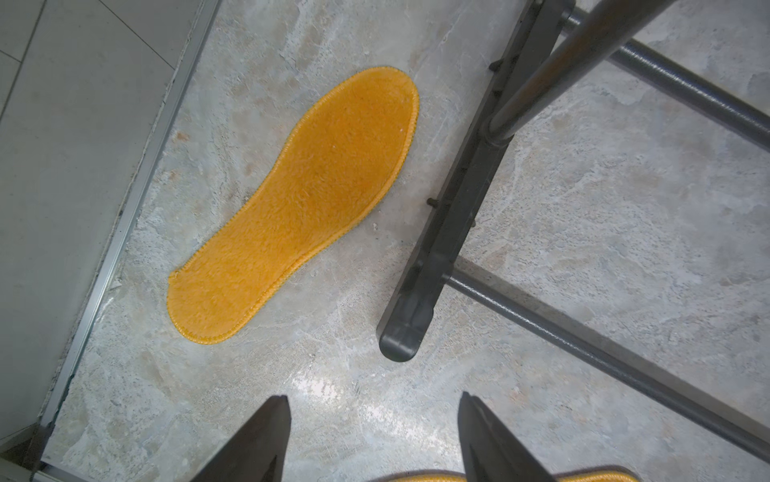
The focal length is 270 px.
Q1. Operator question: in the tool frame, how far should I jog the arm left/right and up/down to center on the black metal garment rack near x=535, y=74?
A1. Right: 7.4 cm / up: 10.1 cm.

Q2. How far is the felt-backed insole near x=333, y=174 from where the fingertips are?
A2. 14.8 cm.

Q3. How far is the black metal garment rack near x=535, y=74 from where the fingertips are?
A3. 14.9 cm.

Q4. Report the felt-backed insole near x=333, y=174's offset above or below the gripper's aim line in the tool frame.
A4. Up: 4.7 cm.

